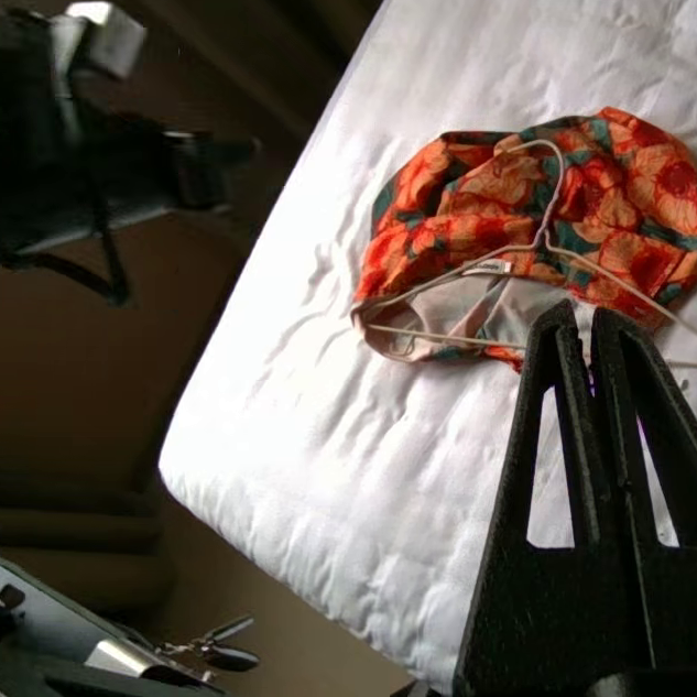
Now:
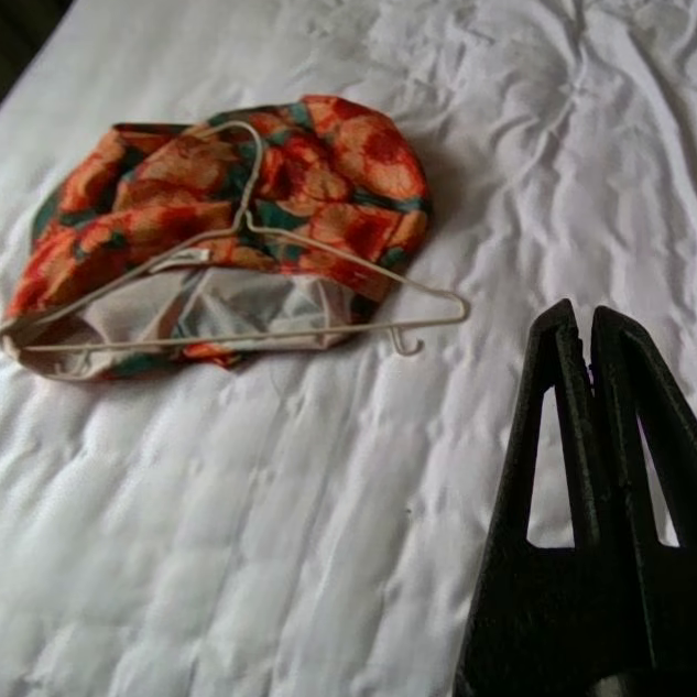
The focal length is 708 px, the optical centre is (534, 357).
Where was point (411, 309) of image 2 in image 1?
[680, 349]
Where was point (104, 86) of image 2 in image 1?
[429, 64]
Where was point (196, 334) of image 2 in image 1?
[496, 338]
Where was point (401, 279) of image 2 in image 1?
[674, 317]
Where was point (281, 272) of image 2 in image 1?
[569, 291]
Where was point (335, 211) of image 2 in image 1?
[623, 241]
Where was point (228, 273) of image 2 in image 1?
[525, 285]
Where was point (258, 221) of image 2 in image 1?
[554, 241]
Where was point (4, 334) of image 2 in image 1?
[355, 312]
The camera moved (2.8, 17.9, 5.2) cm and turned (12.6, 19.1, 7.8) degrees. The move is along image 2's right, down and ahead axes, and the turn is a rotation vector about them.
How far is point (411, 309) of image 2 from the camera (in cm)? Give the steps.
In image 1: (680, 349)
Lens distortion: small
With the camera's turn undone = (680, 349) rotated by (-12.6, -19.1, -7.8) degrees = (450, 503)
Disparity in y = 503 - 309 = 194 px
Pixels from centre = 503 - 357 = 146 px
Depth = (focal length × move down - pixels from centre × move ahead) / disparity = (708 × 17.9 - 146 × 5.2) / 194 = (12673.2 - 759.2) / 194 = 11914 / 194 = 61.4 cm
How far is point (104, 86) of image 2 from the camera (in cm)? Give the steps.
In image 1: (429, 64)
Lens distortion: small
With the camera's turn undone = (429, 64) rotated by (-12.6, -19.1, -7.8) degrees = (149, 245)
Disparity in y = 245 - 86 = 159 px
Pixels from centre = 245 - 357 = -112 px
Depth = (focal length × move down - pixels from centre × move ahead) / disparity = (708 × 17.9 - (-112) × 5.2) / 159 = (12673.2 - (-582.4)) / 159 = 13255.6 / 159 = 83.4 cm
